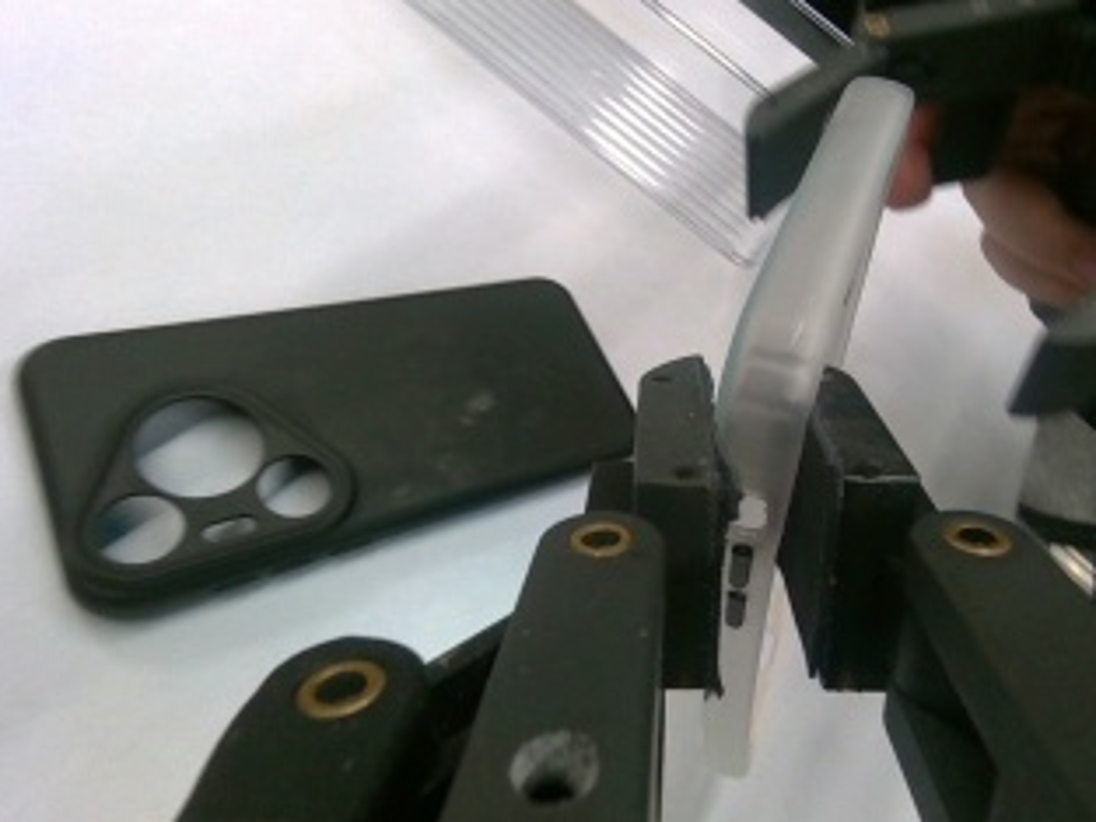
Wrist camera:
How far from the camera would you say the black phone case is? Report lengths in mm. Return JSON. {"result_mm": 213}
